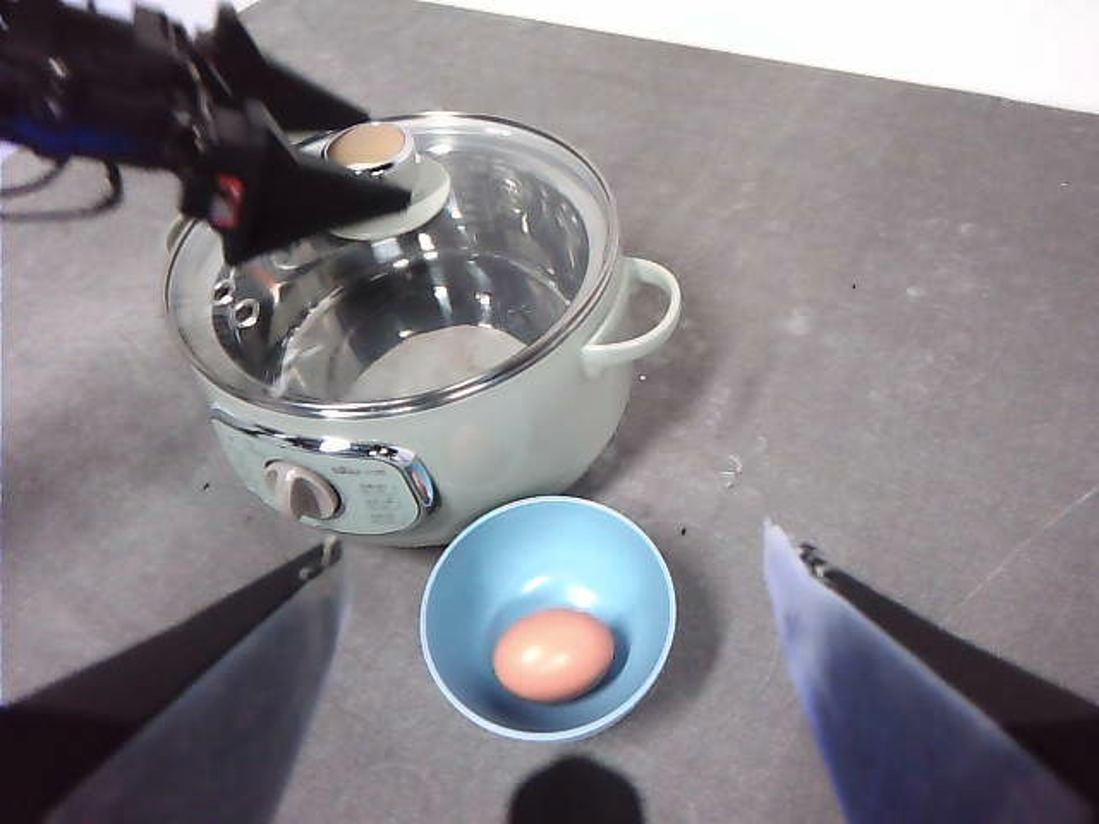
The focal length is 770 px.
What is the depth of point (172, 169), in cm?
32.8
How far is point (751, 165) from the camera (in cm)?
65.4
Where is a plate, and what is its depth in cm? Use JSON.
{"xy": [450, 586], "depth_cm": 38.9}
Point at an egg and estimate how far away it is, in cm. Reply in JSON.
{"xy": [553, 653], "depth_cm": 36.7}
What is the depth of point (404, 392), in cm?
50.2
